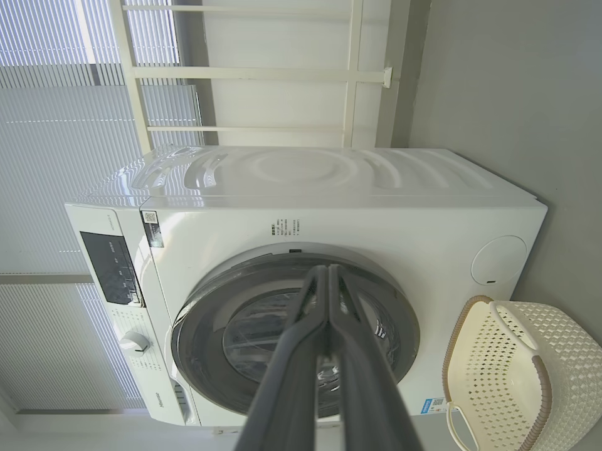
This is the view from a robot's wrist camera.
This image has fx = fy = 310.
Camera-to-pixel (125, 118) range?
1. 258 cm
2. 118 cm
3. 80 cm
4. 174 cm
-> 2.
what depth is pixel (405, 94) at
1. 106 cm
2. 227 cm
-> 1.
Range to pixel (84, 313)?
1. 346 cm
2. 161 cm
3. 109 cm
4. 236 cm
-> 2.
